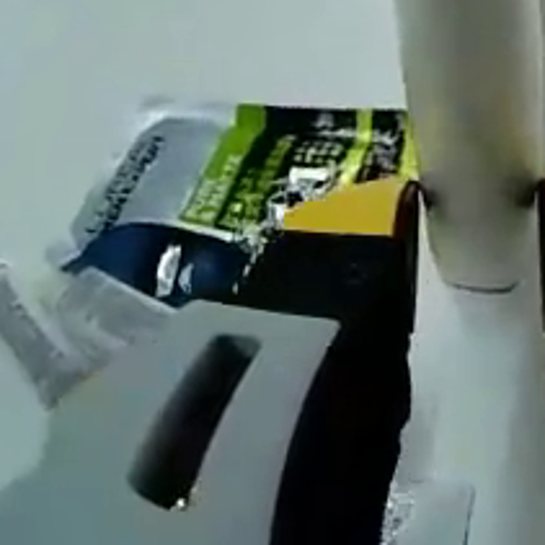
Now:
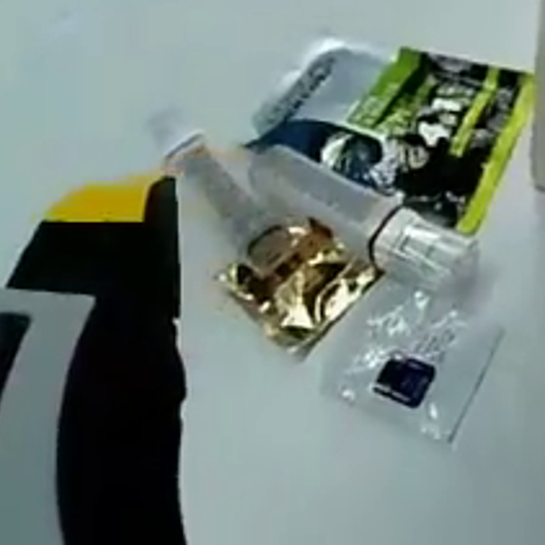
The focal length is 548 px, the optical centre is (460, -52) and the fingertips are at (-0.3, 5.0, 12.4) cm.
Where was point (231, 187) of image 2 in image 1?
[39, 338]
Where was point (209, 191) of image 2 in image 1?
[15, 346]
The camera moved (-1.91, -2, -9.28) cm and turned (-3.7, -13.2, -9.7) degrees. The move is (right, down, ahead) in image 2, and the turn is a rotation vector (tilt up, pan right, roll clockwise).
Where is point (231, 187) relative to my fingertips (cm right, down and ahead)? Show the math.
Same point in image 1: (39, 338)
Lens distortion: too large to triangulate
Depth: about 23.9 cm
Right of the camera: about -11.5 cm
Down from the camera: about 12.0 cm
Offset = (right, down, depth) - fingertips = (-11.5, 12.0, 23.9) - (-0.3, 5.0, 12.4) = (-11.2, 7.0, 11.5) cm
Is that point where the fingertips would close? no
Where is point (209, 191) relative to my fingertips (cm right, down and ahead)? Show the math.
Same point in image 1: (15, 346)
Lens distortion: too large to triangulate
Depth: about 23.6 cm
Right of the camera: about -12.7 cm
Down from the camera: about 12.3 cm
Offset = (right, down, depth) - fingertips = (-12.7, 12.3, 23.6) - (-0.3, 5.0, 12.4) = (-12.4, 7.3, 11.2) cm
Is that point where the fingertips would close? no
